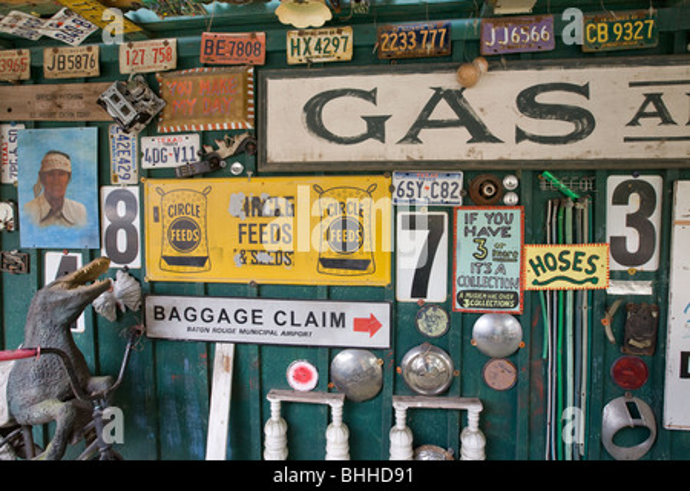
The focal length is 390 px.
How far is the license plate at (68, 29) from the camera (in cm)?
262.7
